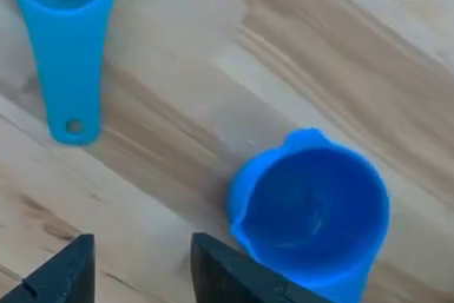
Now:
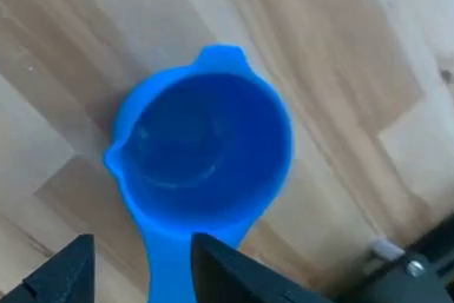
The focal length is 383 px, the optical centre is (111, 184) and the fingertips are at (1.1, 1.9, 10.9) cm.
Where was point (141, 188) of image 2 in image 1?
[265, 250]
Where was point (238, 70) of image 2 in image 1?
[322, 144]
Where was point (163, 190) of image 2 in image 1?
[284, 250]
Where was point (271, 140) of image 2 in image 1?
[365, 193]
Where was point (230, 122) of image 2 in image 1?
[326, 184]
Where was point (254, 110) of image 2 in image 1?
[343, 171]
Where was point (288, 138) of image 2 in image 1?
[381, 188]
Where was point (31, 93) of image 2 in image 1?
[160, 195]
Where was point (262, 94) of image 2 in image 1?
[347, 159]
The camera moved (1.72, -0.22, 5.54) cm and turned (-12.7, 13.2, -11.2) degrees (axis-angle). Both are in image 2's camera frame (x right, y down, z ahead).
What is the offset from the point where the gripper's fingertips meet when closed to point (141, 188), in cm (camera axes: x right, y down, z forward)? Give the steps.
In image 1: (265, 250)
Lens distortion: small, but the point shifts too little to triangulate reliably
Depth by eye ≈ 18.3 cm
Right of the camera = (x - centre x) * depth / focal length = (141 - 111) * 18.3 / 383 = 1.4 cm
Down from the camera = (y - centre y) * depth / focal length = (188 - 184) * 18.3 / 383 = 0.2 cm
Offset = (right, down, depth) - fingertips = (1.4, 0.2, 18.3) - (1.1, 1.9, 10.9) = (0.3, -1.7, 7.4) cm
Between the fingers? no
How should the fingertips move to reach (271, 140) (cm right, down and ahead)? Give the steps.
In image 1: (365, 193)
Lens distortion: small, but the point shifts too little to triangulate reliably
Depth by eye ≈ 17.1 cm
Right of the camera = (x - centre x) * depth / focal length = (271 - 111) * 17.1 / 383 = 7.1 cm
Down from the camera = (y - centre y) * depth / focal length = (140 - 184) * 17.1 / 383 = -2.0 cm
Offset = (right, down, depth) - fingertips = (7.1, -2.0, 17.1) - (1.1, 1.9, 10.9) = (6.0, -3.9, 6.2) cm
Between the fingers? no
